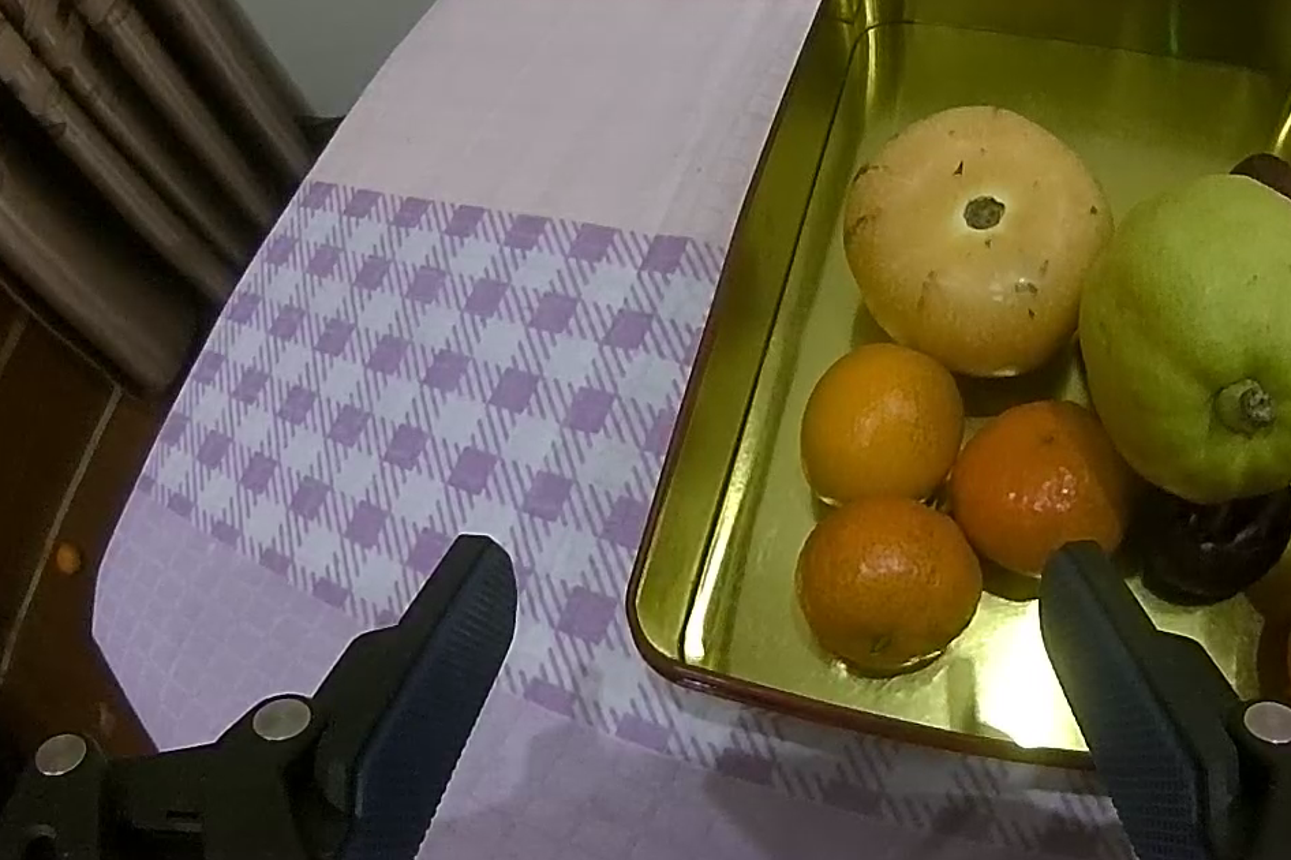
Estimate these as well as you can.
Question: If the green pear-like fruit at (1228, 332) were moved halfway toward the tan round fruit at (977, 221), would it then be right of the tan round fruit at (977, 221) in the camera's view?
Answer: Yes

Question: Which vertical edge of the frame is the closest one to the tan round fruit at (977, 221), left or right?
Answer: Right

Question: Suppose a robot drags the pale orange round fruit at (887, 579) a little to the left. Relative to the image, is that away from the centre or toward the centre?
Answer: Toward the centre

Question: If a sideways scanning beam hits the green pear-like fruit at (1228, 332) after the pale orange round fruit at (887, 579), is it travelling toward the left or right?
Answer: Right

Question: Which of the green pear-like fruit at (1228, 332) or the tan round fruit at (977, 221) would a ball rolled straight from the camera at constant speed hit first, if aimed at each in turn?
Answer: The green pear-like fruit

